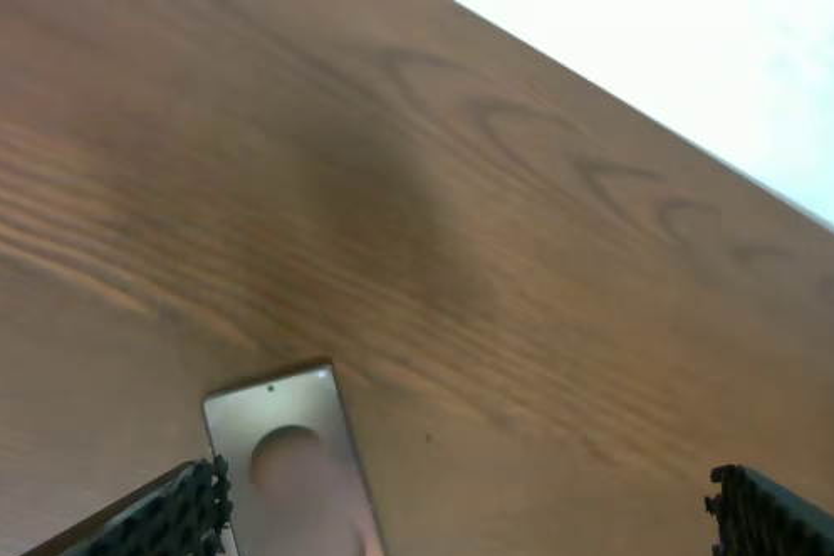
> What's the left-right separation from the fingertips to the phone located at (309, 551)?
Roughly 10.0 cm to the left for the phone located at (309, 551).
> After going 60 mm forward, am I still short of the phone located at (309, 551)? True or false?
True
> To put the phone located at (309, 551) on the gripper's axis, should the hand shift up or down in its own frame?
In gripper coordinates, pointing straight at the phone located at (309, 551) requires the gripper to move down.
